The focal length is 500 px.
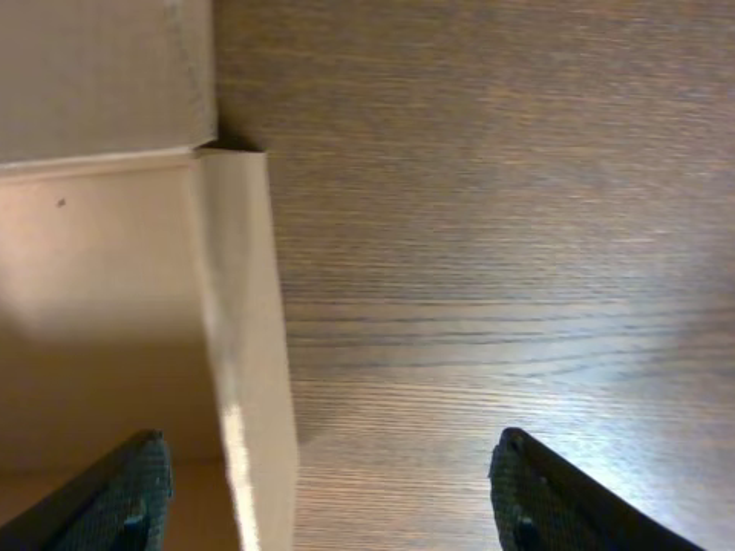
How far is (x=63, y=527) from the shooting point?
5.8cm

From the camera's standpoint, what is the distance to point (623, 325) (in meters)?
0.221

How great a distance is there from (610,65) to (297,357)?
16.9 centimetres

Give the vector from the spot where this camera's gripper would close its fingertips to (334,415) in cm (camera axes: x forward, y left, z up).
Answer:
(12.9, 0.8, -2.9)

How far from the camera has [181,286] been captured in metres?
0.203

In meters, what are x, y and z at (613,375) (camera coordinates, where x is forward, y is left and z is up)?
(0.226, -0.109, -0.045)

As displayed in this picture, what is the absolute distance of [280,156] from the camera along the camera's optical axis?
0.633 ft

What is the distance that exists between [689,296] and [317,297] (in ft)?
0.519

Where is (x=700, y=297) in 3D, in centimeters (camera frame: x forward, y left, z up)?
(21.9, -14.1, -0.9)

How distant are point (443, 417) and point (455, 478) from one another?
33 millimetres

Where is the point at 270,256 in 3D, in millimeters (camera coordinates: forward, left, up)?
(193, 38, 7)

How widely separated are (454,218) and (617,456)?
14.0 cm

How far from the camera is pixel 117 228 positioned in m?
0.194

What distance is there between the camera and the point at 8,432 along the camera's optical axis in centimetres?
21.5

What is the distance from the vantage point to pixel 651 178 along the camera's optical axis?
0.672 feet

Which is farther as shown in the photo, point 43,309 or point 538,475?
point 43,309

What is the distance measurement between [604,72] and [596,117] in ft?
0.053

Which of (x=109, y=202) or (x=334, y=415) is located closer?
(x=109, y=202)

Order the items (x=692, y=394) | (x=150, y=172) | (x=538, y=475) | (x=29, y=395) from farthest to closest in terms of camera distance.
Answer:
1. (x=692, y=394)
2. (x=29, y=395)
3. (x=150, y=172)
4. (x=538, y=475)

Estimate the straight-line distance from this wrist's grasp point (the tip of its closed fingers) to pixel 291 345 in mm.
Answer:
121

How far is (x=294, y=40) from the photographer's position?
18.3 centimetres

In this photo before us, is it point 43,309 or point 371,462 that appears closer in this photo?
point 43,309

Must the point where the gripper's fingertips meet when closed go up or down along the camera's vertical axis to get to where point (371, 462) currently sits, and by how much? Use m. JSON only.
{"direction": "down", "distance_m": 0.053}

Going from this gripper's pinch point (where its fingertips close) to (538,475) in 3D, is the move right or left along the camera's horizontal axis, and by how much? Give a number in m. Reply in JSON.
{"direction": "right", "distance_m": 0.033}

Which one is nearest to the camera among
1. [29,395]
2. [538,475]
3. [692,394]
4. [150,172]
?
[538,475]

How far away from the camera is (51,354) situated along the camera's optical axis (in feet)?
0.677

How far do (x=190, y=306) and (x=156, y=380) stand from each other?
3.8cm
